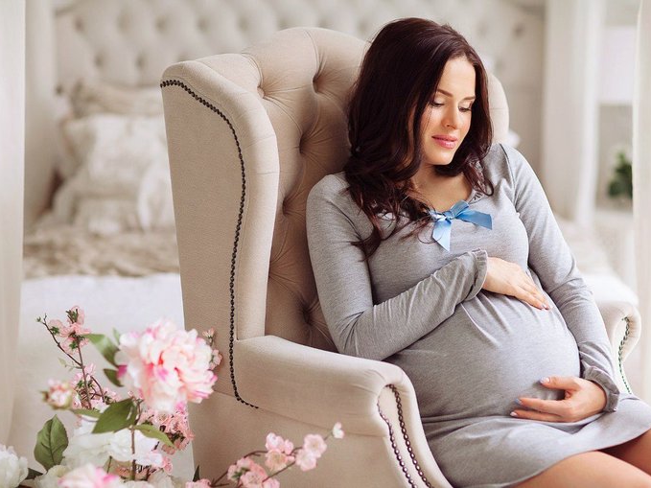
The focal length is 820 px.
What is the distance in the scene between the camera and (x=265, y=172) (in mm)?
1420

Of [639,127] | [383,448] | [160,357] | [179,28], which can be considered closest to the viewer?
[160,357]

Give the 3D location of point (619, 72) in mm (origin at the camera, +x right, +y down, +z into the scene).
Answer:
(1409, -822, 3930)

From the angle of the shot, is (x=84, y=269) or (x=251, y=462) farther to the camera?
(x=84, y=269)

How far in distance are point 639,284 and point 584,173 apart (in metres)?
2.03

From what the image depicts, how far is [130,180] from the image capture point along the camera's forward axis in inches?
129

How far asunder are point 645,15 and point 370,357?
42.6 inches

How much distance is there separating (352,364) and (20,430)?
3.48 feet

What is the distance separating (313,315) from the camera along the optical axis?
1.68 m

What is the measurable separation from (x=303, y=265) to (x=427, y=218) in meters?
0.27

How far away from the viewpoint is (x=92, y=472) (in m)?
0.95

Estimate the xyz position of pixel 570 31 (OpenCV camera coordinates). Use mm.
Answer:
(1164, -1009, 3895)

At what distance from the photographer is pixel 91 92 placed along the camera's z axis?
144 inches

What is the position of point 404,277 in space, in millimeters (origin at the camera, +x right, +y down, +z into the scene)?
(144, 61, 1506)

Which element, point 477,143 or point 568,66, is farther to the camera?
point 568,66

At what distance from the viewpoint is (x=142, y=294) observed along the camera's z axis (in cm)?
252

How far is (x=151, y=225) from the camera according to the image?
3.28 m

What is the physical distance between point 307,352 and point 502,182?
578 millimetres

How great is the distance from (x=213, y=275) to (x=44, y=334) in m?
0.92

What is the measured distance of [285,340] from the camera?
147 cm

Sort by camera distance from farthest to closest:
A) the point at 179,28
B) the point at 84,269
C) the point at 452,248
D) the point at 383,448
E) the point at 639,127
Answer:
the point at 179,28
the point at 84,269
the point at 639,127
the point at 452,248
the point at 383,448

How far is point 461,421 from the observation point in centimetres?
139

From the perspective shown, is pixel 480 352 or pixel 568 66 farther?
pixel 568 66
